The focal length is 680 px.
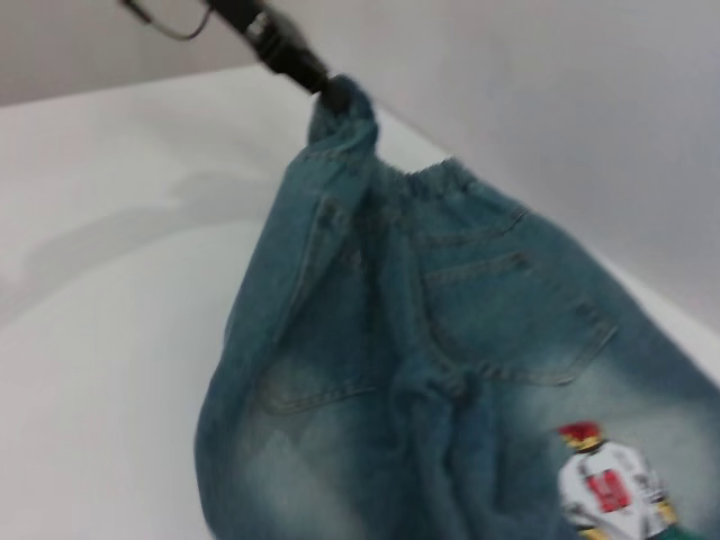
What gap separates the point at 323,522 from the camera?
14.45 inches

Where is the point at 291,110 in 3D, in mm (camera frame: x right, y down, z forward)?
(-88, -187, 793)

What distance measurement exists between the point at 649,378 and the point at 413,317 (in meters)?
0.161

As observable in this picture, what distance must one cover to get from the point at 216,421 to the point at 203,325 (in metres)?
0.096

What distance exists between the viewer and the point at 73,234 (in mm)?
584

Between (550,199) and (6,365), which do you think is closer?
(6,365)

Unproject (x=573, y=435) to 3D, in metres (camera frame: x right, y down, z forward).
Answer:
(0.126, 0.101, 0.420)

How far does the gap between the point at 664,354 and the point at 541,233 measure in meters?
0.152

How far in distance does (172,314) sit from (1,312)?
0.407 feet

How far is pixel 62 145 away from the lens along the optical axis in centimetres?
70.9

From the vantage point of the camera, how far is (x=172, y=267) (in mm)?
551

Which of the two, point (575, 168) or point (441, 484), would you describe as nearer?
point (441, 484)

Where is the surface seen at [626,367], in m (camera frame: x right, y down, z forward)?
(0.175, 0.064, 0.464)

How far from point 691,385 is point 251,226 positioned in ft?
1.200

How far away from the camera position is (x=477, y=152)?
666 millimetres

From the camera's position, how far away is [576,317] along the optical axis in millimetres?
495

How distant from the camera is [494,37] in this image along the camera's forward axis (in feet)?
1.965

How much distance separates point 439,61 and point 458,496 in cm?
44.9

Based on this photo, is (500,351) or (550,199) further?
(550,199)

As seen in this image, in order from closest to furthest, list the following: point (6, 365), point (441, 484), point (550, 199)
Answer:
point (441, 484) < point (6, 365) < point (550, 199)

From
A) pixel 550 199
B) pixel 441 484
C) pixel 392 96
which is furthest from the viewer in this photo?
pixel 392 96

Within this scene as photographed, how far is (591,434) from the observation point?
42.2 cm

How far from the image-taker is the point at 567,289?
1.697 ft
